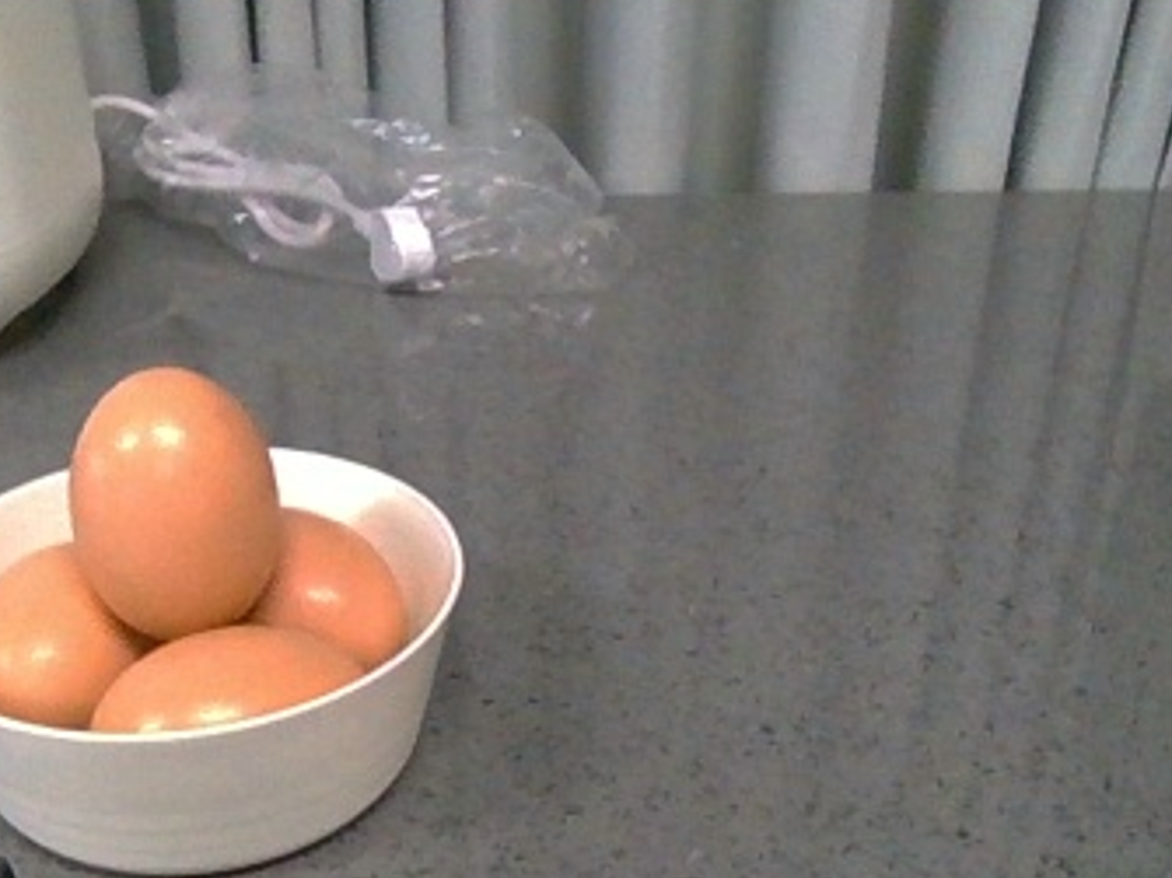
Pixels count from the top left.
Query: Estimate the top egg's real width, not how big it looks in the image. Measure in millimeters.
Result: 40 mm
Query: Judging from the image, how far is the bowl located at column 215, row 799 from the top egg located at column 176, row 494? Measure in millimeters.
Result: 59 mm
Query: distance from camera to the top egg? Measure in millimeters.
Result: 268 mm
